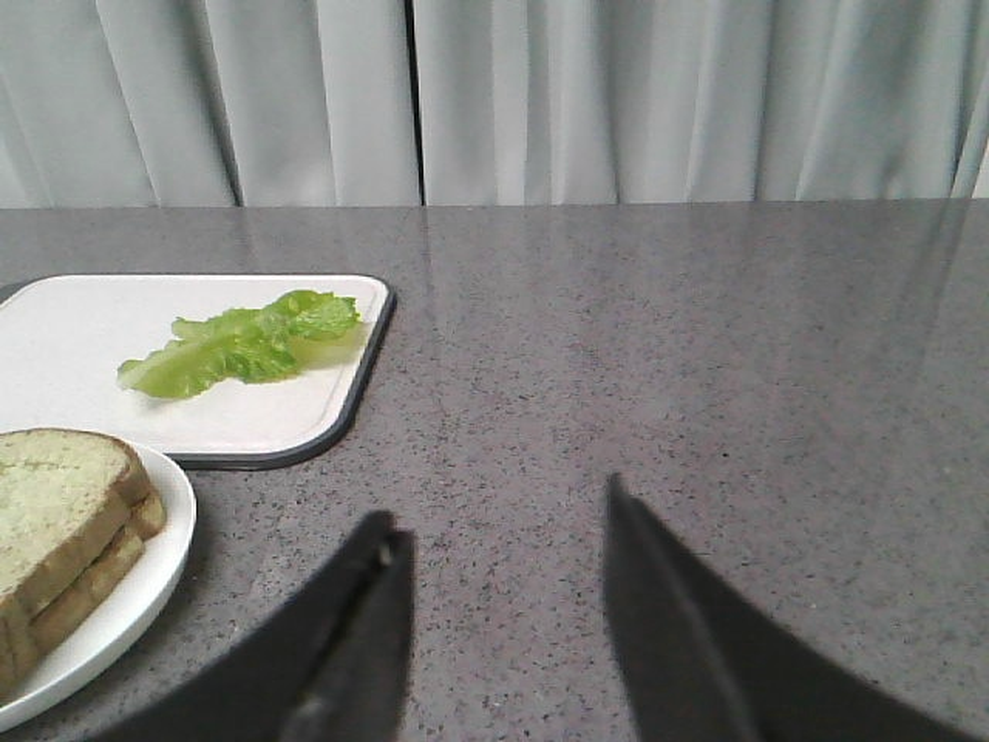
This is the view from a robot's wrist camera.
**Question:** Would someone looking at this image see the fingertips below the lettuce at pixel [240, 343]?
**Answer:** yes

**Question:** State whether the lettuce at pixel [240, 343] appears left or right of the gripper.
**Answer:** left

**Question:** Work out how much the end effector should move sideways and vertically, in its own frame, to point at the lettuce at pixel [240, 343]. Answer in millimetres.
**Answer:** 173mm left, 102mm down

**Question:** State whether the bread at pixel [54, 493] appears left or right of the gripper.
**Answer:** left

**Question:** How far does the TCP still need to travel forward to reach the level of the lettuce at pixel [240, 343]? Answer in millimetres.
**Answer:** 380mm

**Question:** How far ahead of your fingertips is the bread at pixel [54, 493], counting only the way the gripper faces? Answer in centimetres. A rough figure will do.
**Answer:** 21cm

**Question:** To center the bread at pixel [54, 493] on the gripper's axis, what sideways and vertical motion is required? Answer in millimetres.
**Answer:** 204mm left, 113mm down

